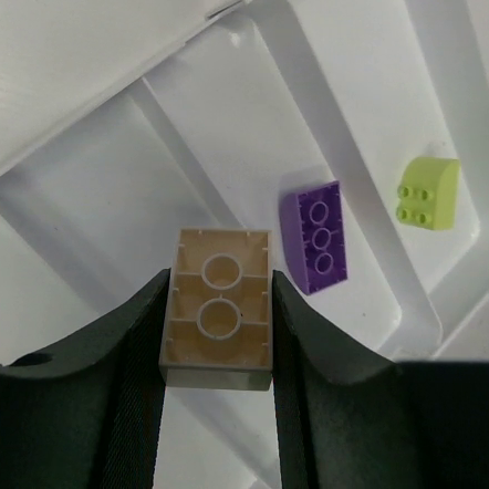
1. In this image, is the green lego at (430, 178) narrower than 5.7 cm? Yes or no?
yes
